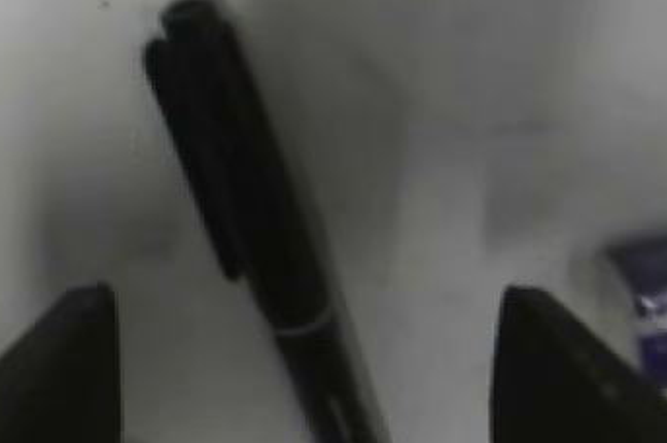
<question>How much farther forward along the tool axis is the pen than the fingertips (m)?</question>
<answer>~0.025 m.</answer>
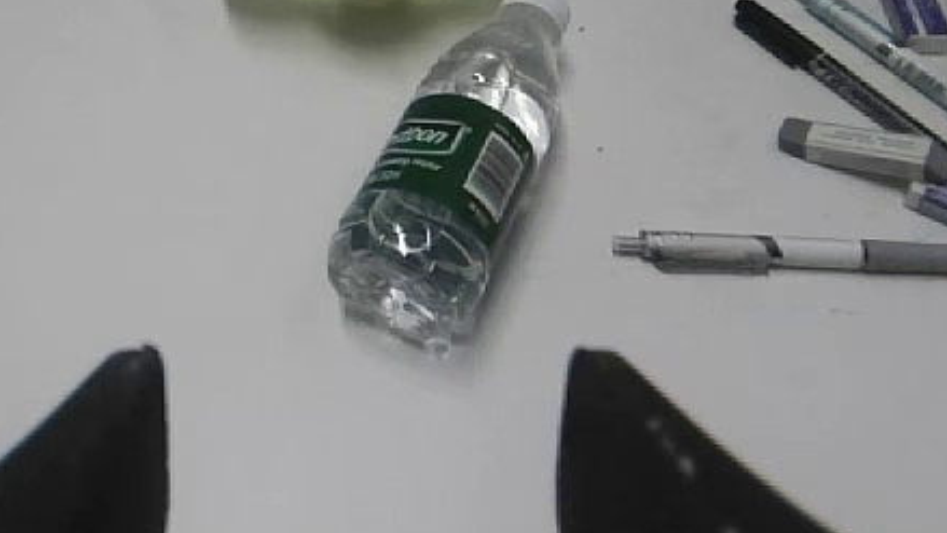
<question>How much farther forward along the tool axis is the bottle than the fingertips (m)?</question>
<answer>~0.242 m.</answer>
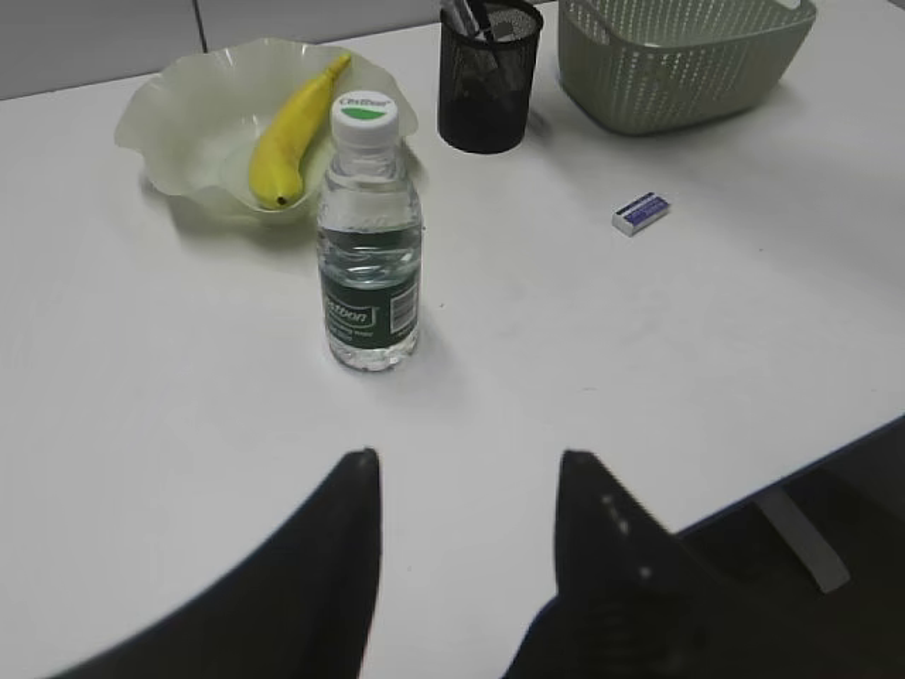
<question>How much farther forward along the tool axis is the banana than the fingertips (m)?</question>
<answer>~0.362 m.</answer>
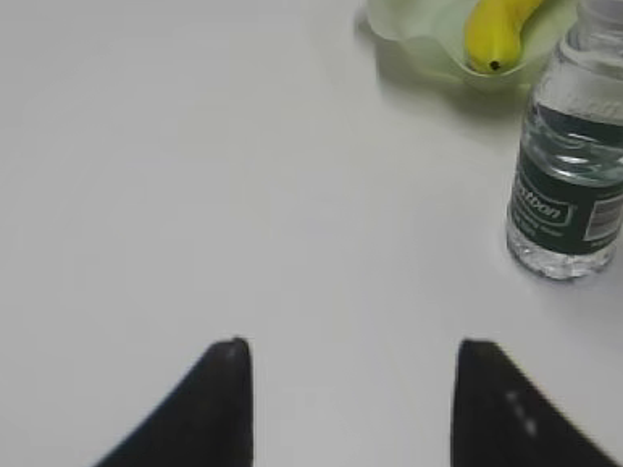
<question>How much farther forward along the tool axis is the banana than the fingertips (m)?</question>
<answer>~0.392 m.</answer>
